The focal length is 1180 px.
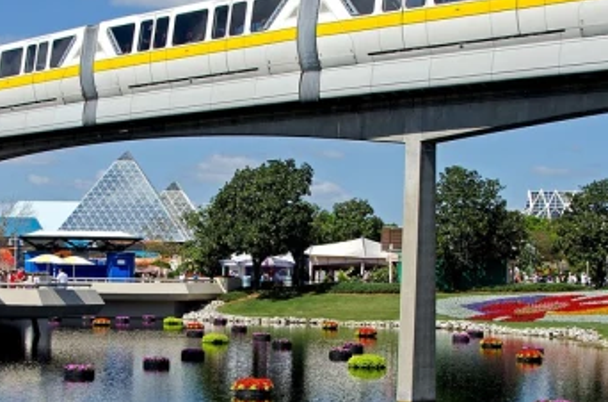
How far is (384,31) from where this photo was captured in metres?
39.4

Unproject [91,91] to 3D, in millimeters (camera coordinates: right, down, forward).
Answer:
(-8851, -4543, 49093)

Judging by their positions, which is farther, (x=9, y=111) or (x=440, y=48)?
(x=9, y=111)

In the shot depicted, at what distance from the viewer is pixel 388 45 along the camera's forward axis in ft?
129

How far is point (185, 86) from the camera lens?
4520cm

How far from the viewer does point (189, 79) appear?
45034mm

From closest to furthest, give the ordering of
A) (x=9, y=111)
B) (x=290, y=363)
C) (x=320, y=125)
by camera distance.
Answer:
(x=320, y=125)
(x=9, y=111)
(x=290, y=363)

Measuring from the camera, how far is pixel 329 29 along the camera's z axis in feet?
133

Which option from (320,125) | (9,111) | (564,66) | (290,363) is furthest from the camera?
(290,363)

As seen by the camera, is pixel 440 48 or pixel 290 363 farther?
pixel 290 363

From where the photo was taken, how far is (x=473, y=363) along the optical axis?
65.8 meters

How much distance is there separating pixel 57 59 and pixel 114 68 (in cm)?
403

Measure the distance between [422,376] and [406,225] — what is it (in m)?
5.99

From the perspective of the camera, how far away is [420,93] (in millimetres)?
40075

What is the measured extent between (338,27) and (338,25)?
0.07 m

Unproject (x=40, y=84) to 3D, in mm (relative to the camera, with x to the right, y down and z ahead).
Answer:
(-11515, -5069, 51346)

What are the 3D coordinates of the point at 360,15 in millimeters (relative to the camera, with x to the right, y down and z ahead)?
(1863, -6211, 40071)

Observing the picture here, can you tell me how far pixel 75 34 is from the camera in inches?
1967

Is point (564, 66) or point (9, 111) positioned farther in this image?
point (9, 111)

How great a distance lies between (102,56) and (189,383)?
1637 cm

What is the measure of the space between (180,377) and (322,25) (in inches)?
924

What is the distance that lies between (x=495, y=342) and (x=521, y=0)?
44060 mm

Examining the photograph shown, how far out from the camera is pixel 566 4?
35.5 m
